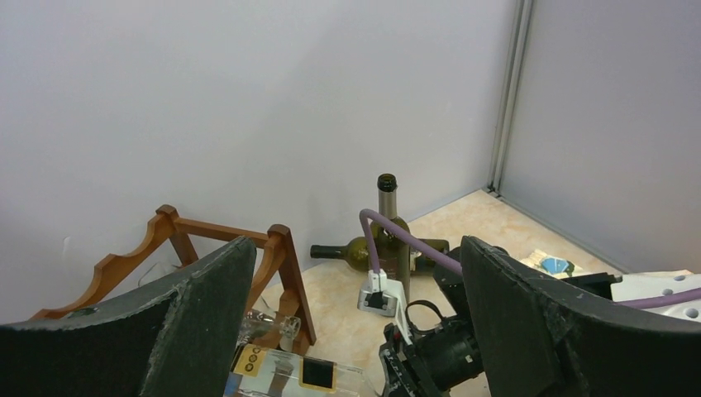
Input: Please tell me the depth of pixel (109, 27) as seen from the camera. (in millimeters) Roughly is fine. Number only.
Output: 452
Input: I'm checking: pixel (199, 204) further than 1400 mm from the camera? Return a boolean.
Output: false
Input: Report the depth value at pixel (66, 114). (in millimeters) Roughly is fine. Number only.
Output: 470
Input: From this vantage point, how far off is pixel (45, 223)? (in millimeters) Roughly is fine. Number only.
Output: 513
Input: Taking depth into account, what's the distance between pixel (199, 204) and pixel (109, 27)? (in millimeters) Roughly is fine. Number only.
Output: 289
Input: From where the camera sits, does pixel (451, 54) lie nearer than pixel (660, 311)? Return a boolean.
Output: false
